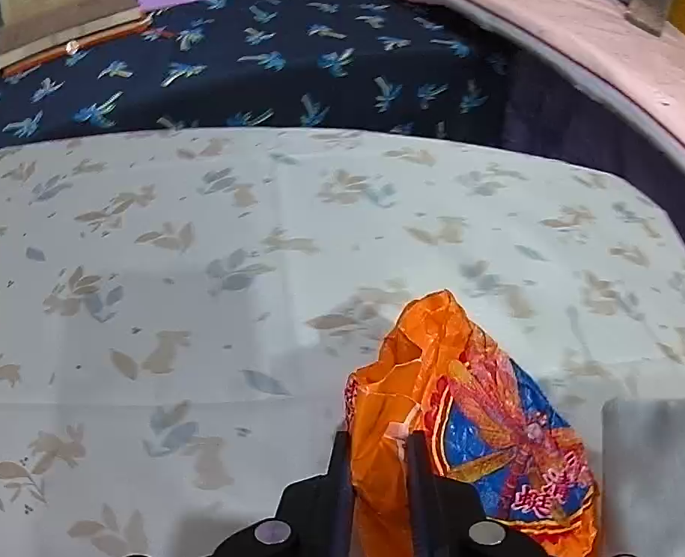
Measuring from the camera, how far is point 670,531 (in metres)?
0.096

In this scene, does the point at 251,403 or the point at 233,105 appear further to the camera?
the point at 233,105

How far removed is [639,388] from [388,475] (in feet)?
0.564

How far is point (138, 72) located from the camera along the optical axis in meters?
0.428

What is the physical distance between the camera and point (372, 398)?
4.32 inches

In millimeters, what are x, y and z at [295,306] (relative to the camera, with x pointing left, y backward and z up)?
(22, -213, -13)

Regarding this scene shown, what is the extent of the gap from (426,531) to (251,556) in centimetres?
3.2

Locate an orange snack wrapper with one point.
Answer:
(475, 436)

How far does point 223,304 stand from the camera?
0.692 ft

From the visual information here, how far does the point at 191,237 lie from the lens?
0.780 feet

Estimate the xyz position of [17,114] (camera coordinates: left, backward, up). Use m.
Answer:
(0.343, -0.375, 0.180)

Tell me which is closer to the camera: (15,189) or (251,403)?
(251,403)

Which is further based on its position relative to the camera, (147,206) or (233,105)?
(233,105)

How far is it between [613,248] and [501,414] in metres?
0.206

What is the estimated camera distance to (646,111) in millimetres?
368

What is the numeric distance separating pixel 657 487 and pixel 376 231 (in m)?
0.184

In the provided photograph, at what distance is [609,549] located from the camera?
111 millimetres

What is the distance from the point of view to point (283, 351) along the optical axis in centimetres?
19.7
